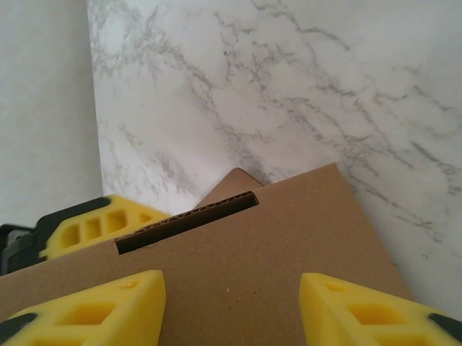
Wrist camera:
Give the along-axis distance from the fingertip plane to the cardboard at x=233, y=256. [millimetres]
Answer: 18
